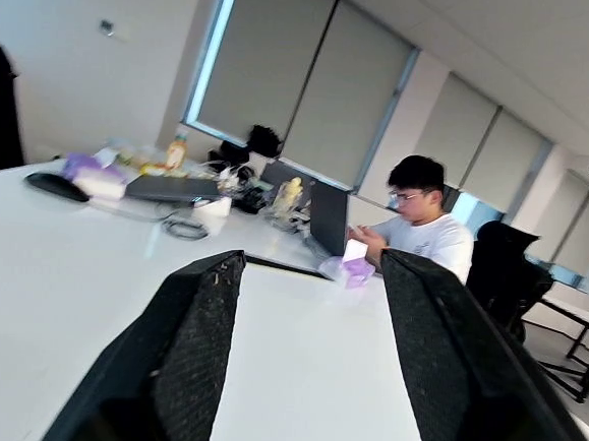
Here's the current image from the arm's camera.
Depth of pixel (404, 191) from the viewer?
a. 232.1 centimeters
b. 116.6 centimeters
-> b
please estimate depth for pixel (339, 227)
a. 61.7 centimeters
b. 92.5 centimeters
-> b
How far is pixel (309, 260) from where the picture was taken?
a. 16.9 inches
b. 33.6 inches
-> b
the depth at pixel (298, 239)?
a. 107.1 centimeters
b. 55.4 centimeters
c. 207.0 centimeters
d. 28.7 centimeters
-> a
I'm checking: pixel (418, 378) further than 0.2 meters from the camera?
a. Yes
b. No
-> b
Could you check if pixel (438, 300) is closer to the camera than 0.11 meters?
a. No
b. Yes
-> b
